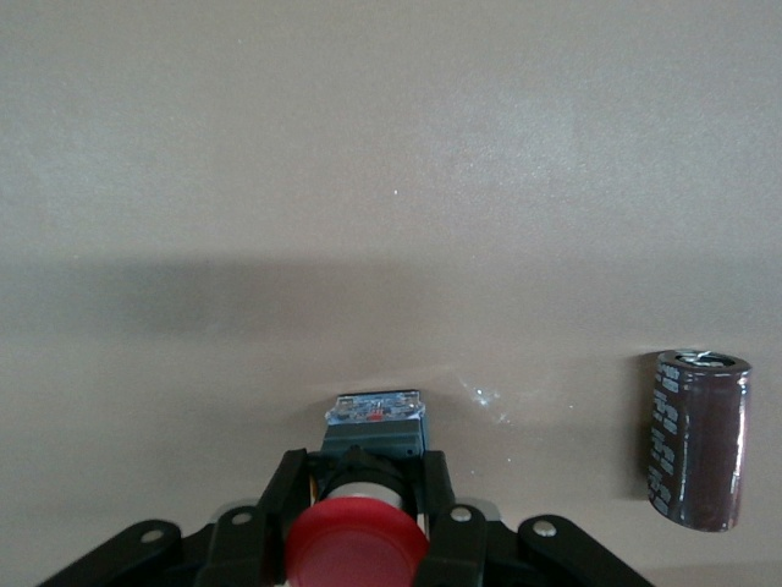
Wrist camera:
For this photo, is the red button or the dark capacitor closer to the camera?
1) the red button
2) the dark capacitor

1) the red button

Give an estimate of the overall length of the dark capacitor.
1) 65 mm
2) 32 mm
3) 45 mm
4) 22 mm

1) 65 mm

